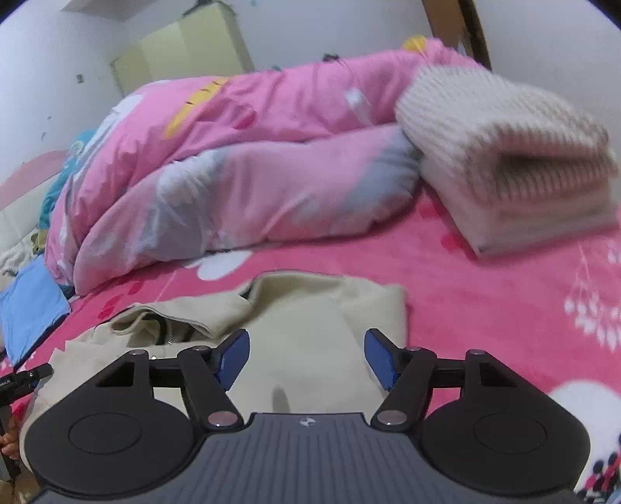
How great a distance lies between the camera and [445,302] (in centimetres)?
24.2

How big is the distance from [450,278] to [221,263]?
1.118ft

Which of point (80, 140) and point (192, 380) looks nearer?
point (192, 380)

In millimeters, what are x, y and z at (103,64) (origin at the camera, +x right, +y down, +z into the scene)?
(-1621, -1609, 1434)

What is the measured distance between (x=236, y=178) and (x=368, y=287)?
0.870 feet

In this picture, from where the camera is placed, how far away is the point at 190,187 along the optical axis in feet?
1.398

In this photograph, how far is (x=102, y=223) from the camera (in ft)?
1.569

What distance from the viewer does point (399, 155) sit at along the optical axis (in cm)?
41.2

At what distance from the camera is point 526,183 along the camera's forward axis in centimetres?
21.3

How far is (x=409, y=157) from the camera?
42.2 cm

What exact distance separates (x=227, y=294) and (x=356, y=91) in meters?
0.427

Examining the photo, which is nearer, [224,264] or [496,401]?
[496,401]

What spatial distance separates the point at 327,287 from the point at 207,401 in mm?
223

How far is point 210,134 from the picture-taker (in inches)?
18.01

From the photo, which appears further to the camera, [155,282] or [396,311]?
[155,282]

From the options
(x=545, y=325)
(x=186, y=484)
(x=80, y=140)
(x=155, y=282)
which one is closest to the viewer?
(x=186, y=484)

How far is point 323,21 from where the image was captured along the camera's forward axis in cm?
172.1

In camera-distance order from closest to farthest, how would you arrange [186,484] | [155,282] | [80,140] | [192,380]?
[186,484], [192,380], [155,282], [80,140]

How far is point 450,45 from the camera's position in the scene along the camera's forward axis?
147.0cm

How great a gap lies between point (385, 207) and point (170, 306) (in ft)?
0.957

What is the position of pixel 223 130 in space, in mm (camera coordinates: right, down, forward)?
(-147, -236, 451)

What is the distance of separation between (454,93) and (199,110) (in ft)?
1.394

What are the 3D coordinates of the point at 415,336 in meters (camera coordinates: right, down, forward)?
(0.088, 0.058, 0.224)
